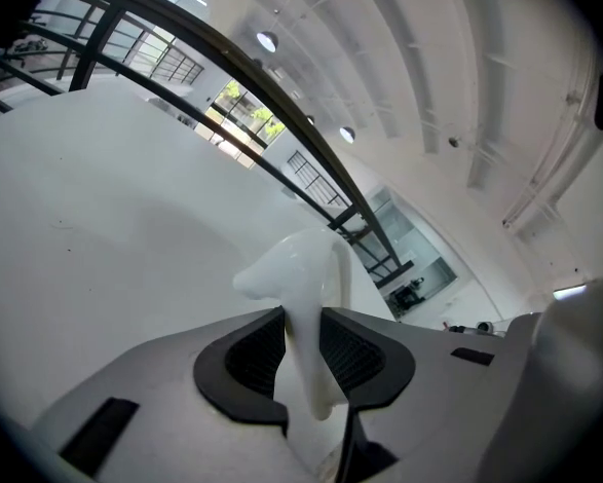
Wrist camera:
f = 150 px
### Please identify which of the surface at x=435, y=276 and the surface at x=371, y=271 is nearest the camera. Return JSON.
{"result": "surface at x=371, y=271"}

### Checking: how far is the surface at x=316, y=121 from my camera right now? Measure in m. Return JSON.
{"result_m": 6.07}

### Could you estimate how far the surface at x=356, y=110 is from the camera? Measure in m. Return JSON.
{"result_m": 4.24}

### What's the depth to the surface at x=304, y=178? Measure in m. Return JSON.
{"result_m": 6.79}

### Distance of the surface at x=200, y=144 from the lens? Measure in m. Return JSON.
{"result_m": 0.32}

